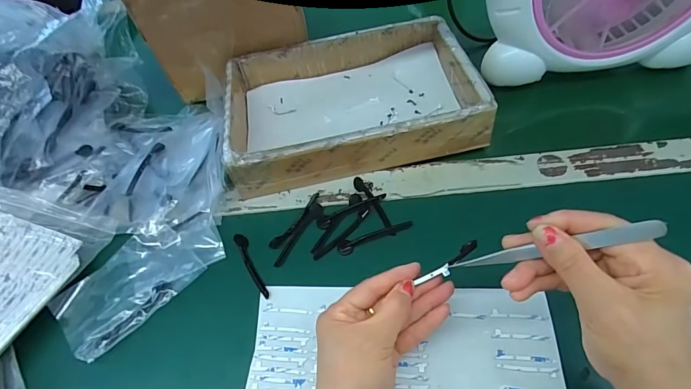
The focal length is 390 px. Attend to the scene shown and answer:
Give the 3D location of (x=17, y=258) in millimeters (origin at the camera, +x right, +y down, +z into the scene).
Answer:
(-322, 63, 389)

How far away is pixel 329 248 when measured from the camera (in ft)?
1.209

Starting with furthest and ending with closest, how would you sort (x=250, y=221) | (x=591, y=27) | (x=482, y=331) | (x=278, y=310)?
1. (x=591, y=27)
2. (x=250, y=221)
3. (x=278, y=310)
4. (x=482, y=331)

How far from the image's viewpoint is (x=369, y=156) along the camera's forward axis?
0.392 metres

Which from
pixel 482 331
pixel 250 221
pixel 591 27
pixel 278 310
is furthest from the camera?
pixel 591 27

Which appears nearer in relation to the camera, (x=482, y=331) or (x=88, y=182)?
(x=482, y=331)

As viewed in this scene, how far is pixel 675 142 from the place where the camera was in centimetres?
38.4

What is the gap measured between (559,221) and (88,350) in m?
0.383

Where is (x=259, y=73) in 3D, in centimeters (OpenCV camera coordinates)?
(-10.8, -15.2, 48.8)

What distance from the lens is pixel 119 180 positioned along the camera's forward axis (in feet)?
1.393

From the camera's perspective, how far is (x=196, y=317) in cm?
34.6

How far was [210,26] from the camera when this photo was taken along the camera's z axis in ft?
1.474

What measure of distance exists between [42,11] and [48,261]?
1.102ft

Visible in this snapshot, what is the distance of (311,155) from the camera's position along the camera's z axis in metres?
0.379

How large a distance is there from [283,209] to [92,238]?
0.197 meters

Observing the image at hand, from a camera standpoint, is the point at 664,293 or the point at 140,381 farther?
the point at 140,381

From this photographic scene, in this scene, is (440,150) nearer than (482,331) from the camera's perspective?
No

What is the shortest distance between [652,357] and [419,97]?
0.332 meters

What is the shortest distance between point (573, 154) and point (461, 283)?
0.212 meters

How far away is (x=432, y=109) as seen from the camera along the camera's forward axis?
436 mm

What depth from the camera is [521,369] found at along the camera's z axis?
291 millimetres

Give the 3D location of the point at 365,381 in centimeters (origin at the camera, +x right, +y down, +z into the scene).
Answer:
(1.2, 11.6, 24.0)

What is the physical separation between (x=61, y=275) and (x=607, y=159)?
54.5 centimetres
